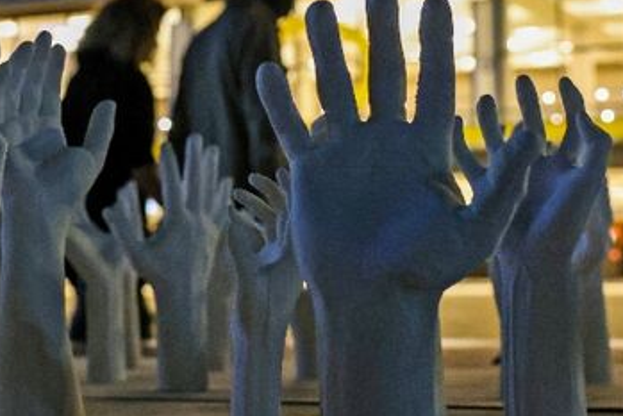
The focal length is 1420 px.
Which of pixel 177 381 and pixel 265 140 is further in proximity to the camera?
pixel 265 140

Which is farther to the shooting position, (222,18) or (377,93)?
(222,18)

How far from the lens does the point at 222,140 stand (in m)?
9.85

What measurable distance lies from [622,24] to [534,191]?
22356 millimetres

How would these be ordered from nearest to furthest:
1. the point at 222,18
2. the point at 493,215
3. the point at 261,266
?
the point at 493,215, the point at 261,266, the point at 222,18

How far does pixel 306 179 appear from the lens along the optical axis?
12.1 feet

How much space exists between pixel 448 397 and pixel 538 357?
240 centimetres

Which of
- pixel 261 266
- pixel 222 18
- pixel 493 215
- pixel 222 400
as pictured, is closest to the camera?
pixel 493 215

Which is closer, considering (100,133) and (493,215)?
(493,215)

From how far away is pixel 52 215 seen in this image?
5176 millimetres

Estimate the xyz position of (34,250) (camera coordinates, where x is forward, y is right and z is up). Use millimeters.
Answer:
(5135, -1005, -156)

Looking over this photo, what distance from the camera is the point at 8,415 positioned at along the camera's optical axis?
17.4 ft

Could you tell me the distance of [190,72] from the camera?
32.4 feet

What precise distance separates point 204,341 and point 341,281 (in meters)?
3.92

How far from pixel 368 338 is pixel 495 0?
861 inches

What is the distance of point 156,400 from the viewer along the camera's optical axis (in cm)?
683

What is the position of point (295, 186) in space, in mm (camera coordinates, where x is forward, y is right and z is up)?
(3708, -42, 56)

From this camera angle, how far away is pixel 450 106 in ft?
12.0

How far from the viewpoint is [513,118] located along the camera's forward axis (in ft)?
83.9

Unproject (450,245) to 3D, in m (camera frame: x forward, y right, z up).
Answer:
(3.52, 0.34, -0.09)

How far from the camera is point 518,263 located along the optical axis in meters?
4.96

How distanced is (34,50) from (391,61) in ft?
8.09

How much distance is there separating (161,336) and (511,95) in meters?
19.3
